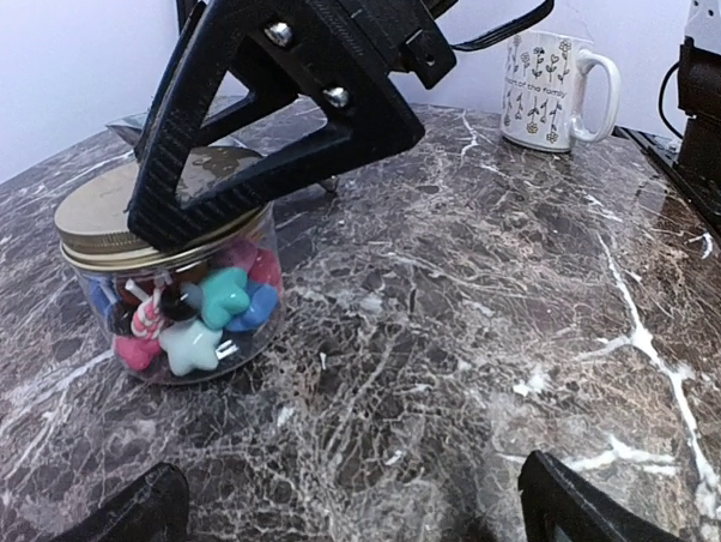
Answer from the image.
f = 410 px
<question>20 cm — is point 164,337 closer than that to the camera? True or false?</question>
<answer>True.</answer>
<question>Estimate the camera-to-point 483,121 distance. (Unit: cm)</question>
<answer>About 46.0 cm.</answer>
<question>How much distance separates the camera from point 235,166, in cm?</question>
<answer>About 13.7 cm.</answer>
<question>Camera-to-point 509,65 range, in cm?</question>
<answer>About 35.9 cm.</answer>
